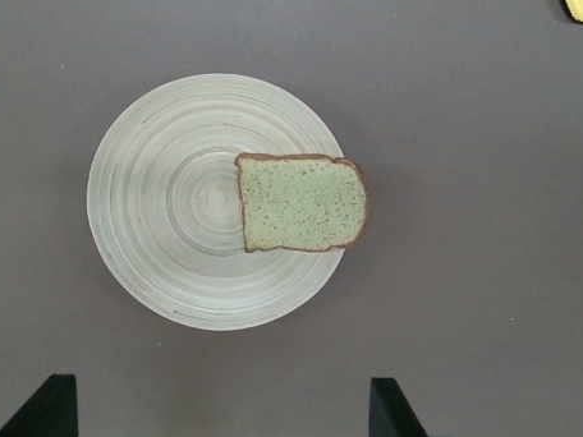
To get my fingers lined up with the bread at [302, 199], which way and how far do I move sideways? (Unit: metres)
right by 0.059 metres

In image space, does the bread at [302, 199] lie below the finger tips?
no

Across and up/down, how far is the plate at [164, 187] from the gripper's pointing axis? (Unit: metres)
left by 0.098 metres; up by 0.040 metres

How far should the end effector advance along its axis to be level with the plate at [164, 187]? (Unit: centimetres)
41.6 centimetres

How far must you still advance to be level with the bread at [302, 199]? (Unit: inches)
15.2 inches

